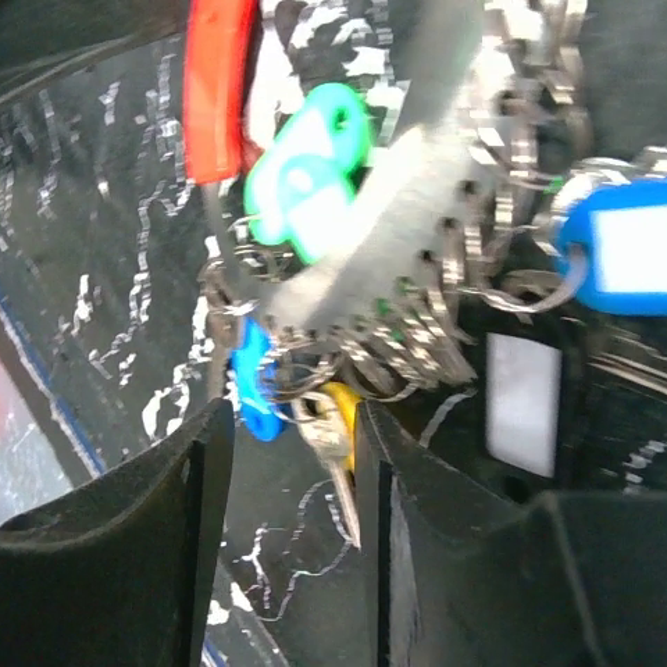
If the gripper and the white tag at (523, 360) were listed in the camera's left-to-right order, would the white tag at (523, 360) come first?
no
Would a person facing the camera need to reach to their right to get the white tag at (523, 360)?
no
